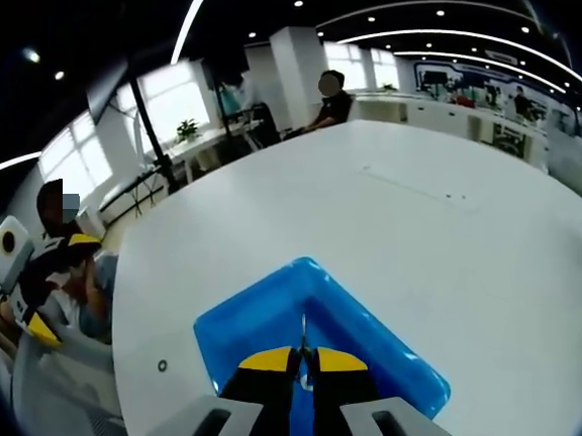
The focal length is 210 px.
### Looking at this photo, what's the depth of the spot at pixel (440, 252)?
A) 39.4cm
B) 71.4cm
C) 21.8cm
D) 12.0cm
C

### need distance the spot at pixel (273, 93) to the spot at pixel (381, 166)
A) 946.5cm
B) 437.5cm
B

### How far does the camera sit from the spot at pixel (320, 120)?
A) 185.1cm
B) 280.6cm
A

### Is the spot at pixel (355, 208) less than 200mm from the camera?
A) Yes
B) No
B

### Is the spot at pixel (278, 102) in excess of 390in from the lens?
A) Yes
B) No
B

